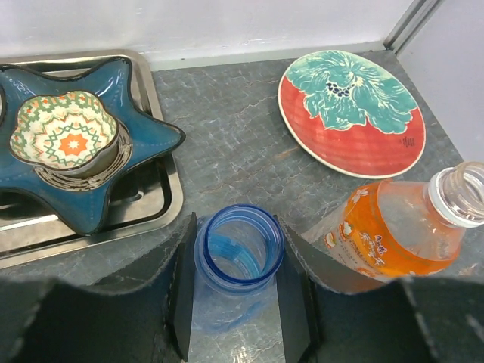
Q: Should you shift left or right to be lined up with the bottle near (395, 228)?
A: right
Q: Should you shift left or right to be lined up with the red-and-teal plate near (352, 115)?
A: right
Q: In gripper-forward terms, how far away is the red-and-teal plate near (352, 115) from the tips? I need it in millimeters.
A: 268
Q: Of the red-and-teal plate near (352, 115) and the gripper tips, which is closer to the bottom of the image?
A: the gripper tips
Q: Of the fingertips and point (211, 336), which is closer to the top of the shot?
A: the fingertips
